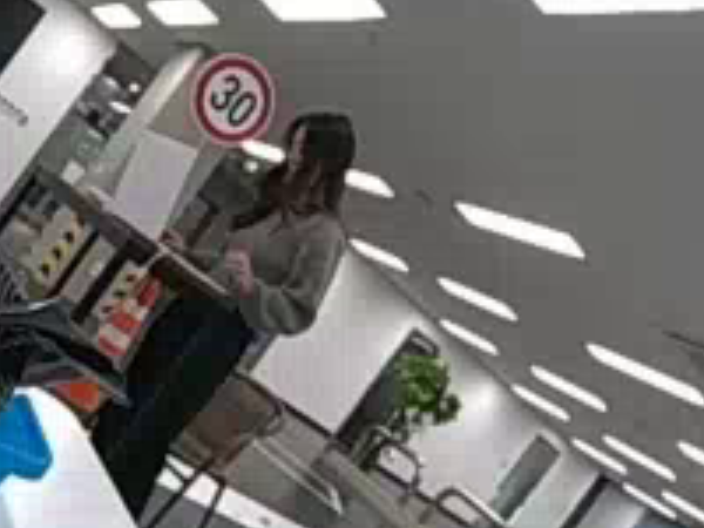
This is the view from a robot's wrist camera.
Q: Can you tell how much farther the camera is from the spot at pixel (431, 329) than from the spot at pixel (290, 223)?
A: Approx. 5.12 m.
Q: Find which of the spot at pixel (381, 15) and the spot at pixel (128, 89) lies farther from the camera.
A: The spot at pixel (128, 89).
Q: How far off is the spot at pixel (476, 315) from whoever took this picture?
A: Approx. 7.14 m.
Q: How far would I have to move to get from the spot at pixel (128, 89) to the spot at pixel (290, 223) in a straight line?
A: Approx. 5.59 m.
Q: Depth estimate for the spot at pixel (550, 462), please.
A: Approx. 6.99 m.
Q: Let me check the distance from the spot at pixel (476, 315) to the spot at pixel (381, 15).
A: Approx. 3.64 m.
Q: What is the true 3D distance from the spot at pixel (550, 462) to the spot at pixel (431, 329)?
A: Approx. 1.60 m.
